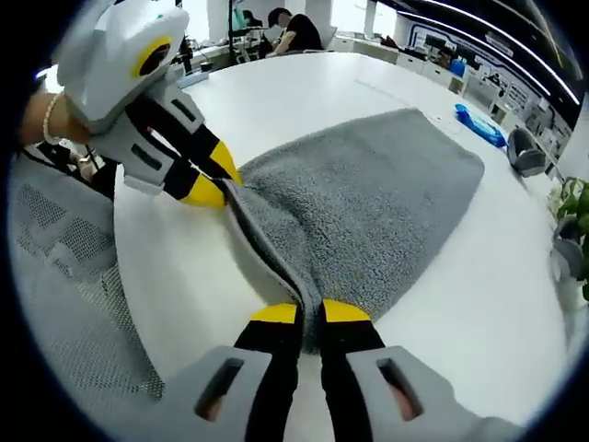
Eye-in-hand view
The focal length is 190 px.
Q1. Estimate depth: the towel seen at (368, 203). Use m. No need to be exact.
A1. 0.16

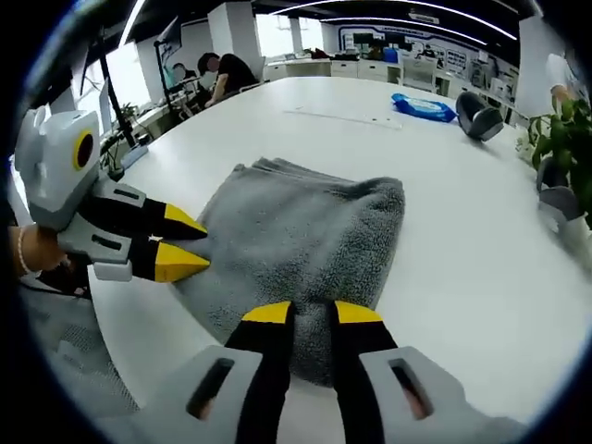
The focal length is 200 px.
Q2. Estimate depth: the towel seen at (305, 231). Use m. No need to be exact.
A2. 0.14

